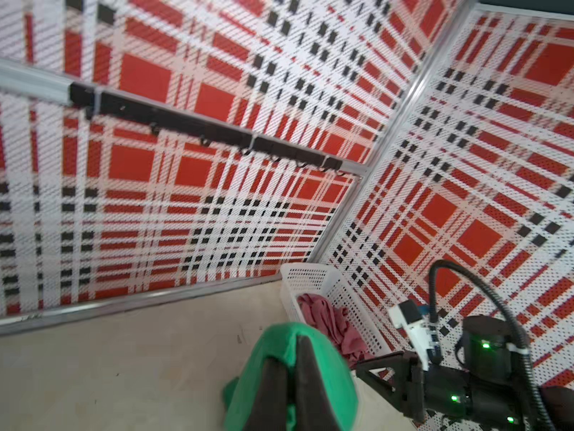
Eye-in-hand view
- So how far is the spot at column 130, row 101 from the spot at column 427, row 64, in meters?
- 0.761 m
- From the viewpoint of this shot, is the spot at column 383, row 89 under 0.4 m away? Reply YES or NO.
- NO
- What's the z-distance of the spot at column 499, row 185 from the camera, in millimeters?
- 587 mm
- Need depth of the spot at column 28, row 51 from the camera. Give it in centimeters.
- 30.3 cm
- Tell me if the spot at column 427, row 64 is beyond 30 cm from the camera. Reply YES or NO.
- YES
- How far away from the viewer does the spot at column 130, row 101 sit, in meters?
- 0.362 m
